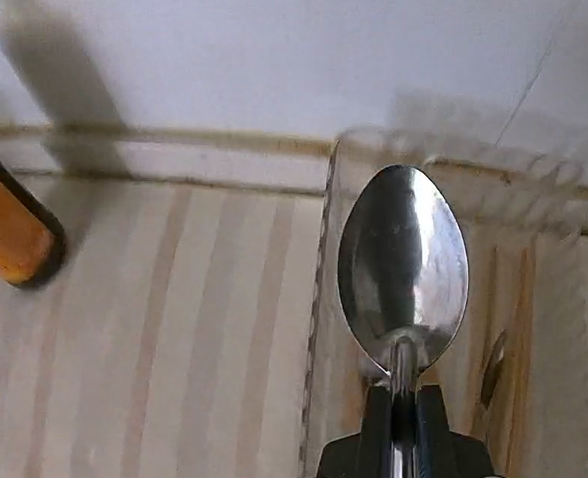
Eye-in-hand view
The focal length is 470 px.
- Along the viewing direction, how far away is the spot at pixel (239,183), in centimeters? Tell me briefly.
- 33.4cm from the camera.
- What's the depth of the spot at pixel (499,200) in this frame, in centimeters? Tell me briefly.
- About 29.7cm from the camera.
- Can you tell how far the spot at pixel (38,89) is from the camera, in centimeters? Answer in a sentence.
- Its depth is about 28.1cm.
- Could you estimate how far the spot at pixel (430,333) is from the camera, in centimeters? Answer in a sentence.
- The depth is 12.2cm.
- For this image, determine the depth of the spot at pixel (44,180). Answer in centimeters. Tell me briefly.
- 35.4cm.
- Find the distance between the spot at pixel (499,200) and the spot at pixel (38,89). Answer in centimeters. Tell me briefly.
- Looks like 33.6cm.
